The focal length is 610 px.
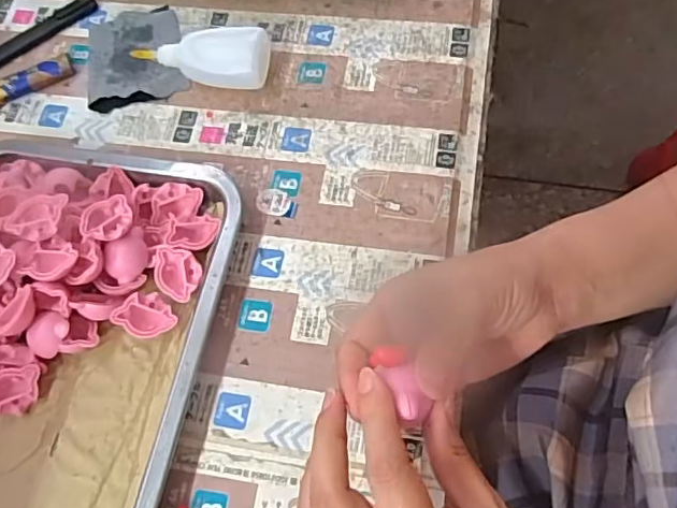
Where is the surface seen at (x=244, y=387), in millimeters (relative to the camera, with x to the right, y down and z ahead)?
(-57, 81, 369)

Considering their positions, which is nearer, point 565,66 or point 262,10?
point 262,10

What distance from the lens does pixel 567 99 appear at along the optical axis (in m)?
1.240

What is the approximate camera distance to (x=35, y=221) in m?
0.368

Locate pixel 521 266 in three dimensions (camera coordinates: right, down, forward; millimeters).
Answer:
(87, 6, 290)

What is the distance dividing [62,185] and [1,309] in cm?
9.2

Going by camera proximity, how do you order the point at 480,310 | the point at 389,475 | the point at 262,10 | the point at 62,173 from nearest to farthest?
the point at 389,475 → the point at 480,310 → the point at 62,173 → the point at 262,10

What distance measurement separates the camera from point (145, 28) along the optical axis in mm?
480

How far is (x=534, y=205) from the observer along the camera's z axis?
3.862 feet

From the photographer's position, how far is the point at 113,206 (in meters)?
0.386

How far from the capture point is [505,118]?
3.998 ft

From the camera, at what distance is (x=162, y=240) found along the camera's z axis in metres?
0.399

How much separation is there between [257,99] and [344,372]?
255 mm

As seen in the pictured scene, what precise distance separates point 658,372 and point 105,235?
1.045 ft

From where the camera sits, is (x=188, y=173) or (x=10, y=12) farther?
(x=10, y=12)

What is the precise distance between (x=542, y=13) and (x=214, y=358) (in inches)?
48.64

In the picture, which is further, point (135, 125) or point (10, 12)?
point (10, 12)

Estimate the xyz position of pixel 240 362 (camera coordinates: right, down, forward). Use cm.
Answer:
(-6.1, 6.7, 37.5)

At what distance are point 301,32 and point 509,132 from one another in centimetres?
82.4

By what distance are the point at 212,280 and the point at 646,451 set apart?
0.839 ft

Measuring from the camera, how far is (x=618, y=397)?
0.395m

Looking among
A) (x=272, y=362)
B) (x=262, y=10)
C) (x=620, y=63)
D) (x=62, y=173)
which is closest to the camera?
(x=272, y=362)

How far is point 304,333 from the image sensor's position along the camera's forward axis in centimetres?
37.9
